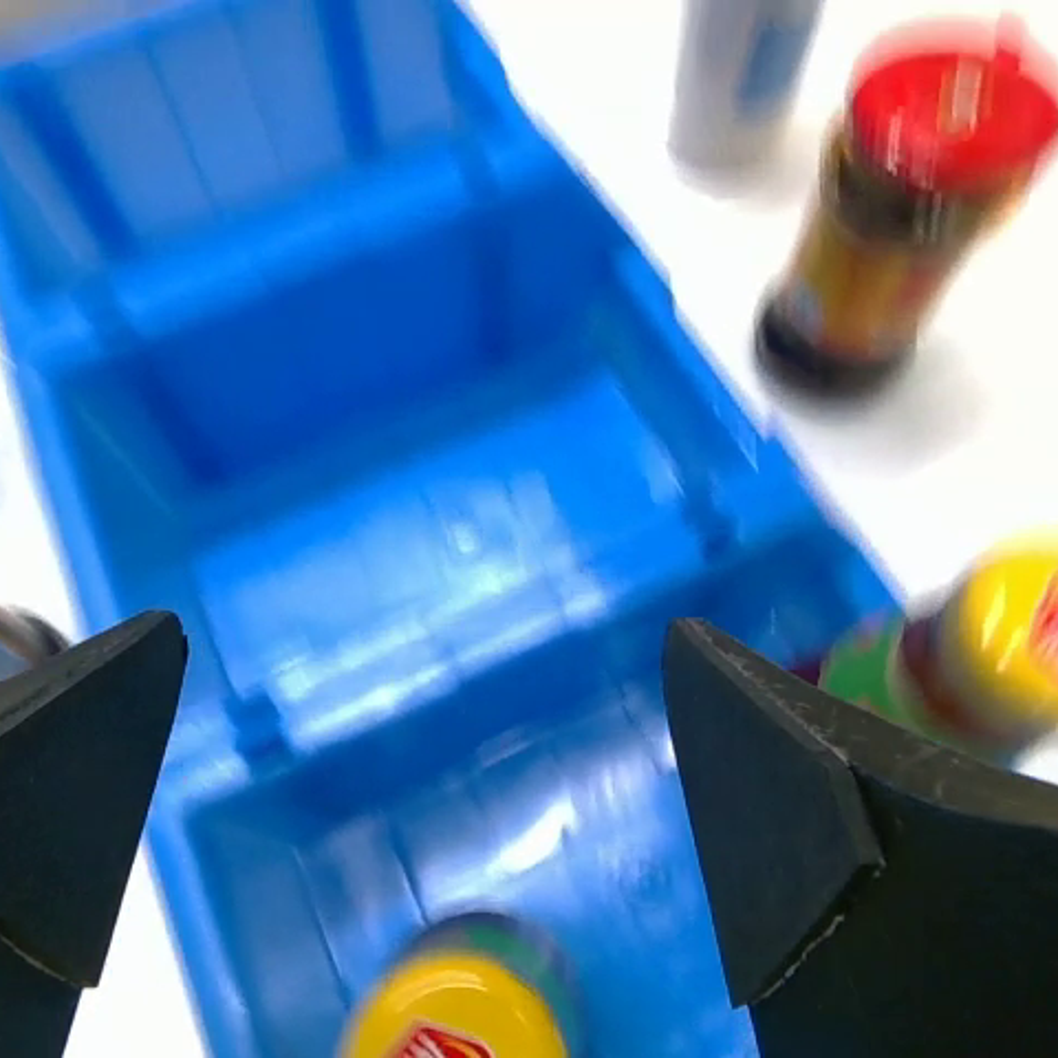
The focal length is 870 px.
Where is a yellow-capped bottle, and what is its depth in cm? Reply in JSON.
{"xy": [1050, 638], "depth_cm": 14.2}
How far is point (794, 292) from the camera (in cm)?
34.5
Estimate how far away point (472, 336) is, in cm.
36.0
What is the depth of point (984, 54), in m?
0.279
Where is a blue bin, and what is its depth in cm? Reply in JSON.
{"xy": [373, 408], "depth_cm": 37.5}
